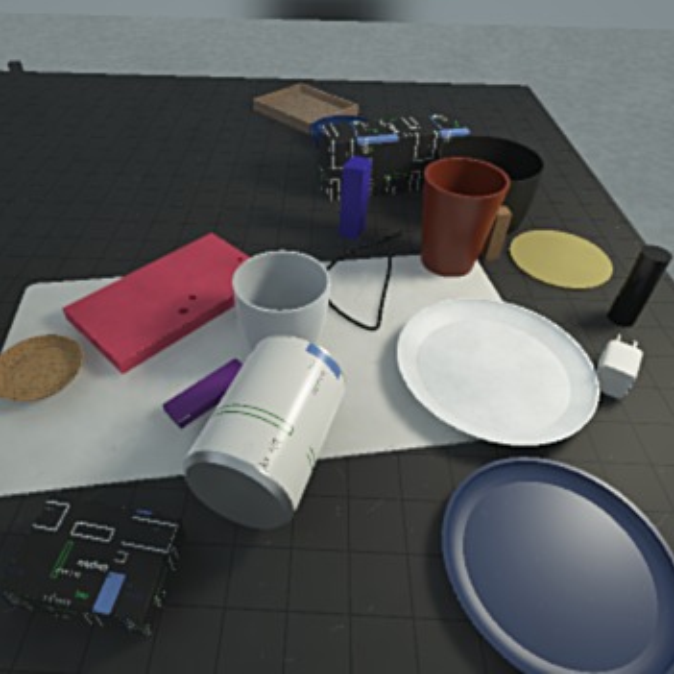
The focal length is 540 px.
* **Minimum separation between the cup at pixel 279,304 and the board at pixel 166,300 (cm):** 2.3 cm
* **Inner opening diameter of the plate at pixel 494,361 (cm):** 15.6 cm
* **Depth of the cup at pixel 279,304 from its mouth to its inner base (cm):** 5.8 cm
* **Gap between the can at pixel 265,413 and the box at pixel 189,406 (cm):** 1.5 cm
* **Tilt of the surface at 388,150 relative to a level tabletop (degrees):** 90 degrees
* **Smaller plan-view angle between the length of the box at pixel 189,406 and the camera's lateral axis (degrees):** 46 degrees
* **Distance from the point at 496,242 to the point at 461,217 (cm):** 8.9 cm
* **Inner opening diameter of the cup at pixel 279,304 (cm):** 7.6 cm
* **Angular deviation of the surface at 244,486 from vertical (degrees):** 0 degrees
